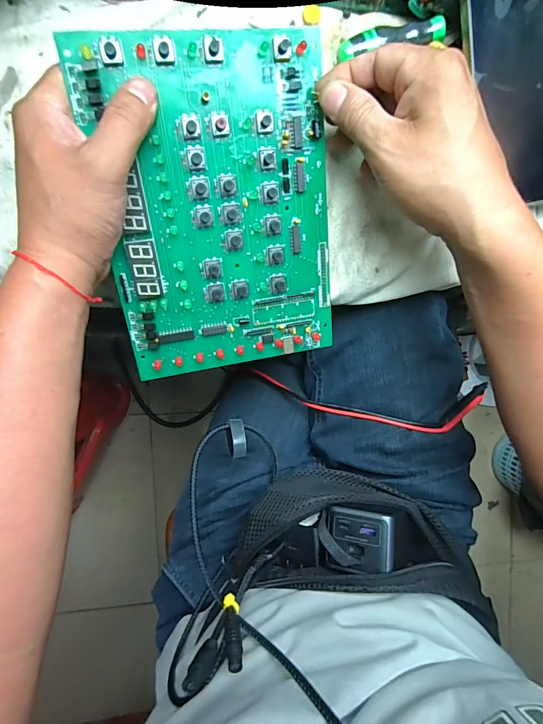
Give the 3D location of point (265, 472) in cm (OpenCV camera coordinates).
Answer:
(-0.7, 11.8, 40.9)

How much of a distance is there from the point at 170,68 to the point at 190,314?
154 millimetres

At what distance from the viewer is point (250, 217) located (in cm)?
27.7

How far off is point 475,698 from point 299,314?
0.840 ft

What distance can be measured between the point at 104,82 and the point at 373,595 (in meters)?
0.38

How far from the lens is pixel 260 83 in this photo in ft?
0.81

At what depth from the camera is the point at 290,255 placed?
11.57 inches

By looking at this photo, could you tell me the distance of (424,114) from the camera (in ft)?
0.69

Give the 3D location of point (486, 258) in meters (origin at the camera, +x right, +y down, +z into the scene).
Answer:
(0.126, -0.061, 0.225)

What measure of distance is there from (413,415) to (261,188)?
0.25m

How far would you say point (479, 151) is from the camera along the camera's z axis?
207mm

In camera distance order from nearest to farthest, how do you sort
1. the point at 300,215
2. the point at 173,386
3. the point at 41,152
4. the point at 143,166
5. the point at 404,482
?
the point at 41,152 < the point at 143,166 < the point at 300,215 < the point at 404,482 < the point at 173,386

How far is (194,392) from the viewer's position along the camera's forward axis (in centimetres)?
98.4

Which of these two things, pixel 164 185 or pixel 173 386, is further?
pixel 173 386

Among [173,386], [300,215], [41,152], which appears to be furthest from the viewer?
[173,386]

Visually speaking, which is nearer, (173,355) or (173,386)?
(173,355)

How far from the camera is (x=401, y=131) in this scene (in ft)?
0.71

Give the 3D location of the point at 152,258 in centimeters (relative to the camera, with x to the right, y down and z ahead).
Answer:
(-8.2, -7.1, 26.5)

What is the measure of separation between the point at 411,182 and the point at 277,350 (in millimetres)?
156

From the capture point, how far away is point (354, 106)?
0.770 ft

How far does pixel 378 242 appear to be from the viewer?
30.7 cm

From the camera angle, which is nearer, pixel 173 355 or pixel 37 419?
pixel 37 419

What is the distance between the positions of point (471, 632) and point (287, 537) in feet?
0.49
